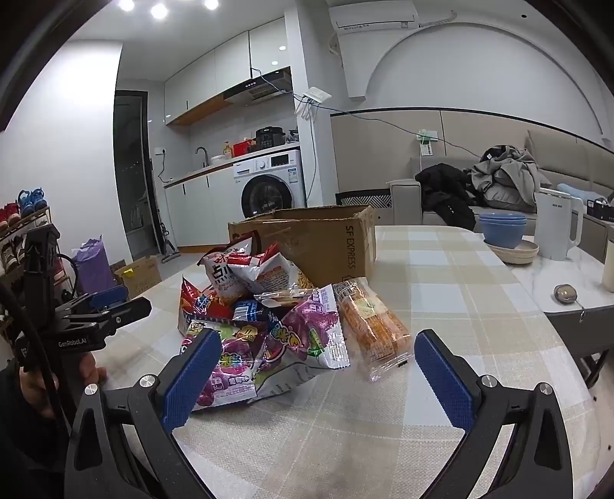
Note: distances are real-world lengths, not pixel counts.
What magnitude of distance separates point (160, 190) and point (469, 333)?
3.21 metres

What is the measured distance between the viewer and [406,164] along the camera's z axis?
6.257ft

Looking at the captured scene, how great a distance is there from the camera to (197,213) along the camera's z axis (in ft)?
7.69

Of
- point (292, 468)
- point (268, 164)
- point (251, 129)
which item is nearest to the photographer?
point (292, 468)

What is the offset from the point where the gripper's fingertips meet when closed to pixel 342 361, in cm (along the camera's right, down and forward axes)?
(1.3, 1.7, -0.3)

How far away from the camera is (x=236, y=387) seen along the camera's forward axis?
5.77 inches

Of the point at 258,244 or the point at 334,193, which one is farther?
the point at 334,193

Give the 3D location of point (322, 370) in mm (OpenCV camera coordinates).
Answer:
(3, 62, 132)

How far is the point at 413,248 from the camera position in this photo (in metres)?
0.44

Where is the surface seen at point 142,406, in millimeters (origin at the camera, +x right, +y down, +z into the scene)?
(-54, 43, 48)

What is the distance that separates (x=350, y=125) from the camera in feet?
6.39

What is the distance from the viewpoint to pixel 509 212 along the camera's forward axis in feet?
3.89

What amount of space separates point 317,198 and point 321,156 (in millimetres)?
353

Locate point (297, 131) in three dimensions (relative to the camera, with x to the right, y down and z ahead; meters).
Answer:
(-0.163, -1.082, 1.669)

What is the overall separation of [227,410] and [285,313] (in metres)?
0.12

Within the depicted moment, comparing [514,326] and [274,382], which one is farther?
[514,326]

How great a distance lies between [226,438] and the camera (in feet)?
0.41

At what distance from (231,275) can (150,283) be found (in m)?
1.52

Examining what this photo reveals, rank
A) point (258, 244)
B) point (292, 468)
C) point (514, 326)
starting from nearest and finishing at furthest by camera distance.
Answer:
point (292, 468) < point (514, 326) < point (258, 244)

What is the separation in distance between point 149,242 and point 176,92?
2330 millimetres

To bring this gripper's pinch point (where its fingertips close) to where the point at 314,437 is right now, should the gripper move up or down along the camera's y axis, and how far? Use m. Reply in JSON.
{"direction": "down", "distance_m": 0.077}

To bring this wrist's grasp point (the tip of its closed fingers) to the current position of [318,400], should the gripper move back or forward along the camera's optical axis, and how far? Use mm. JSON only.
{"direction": "forward", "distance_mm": 29}

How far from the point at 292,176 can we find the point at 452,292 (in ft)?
5.35

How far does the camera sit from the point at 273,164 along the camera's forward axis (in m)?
1.70

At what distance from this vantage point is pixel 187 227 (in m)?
2.50

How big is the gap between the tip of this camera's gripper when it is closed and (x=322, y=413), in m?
0.07

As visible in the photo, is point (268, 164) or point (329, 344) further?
point (268, 164)
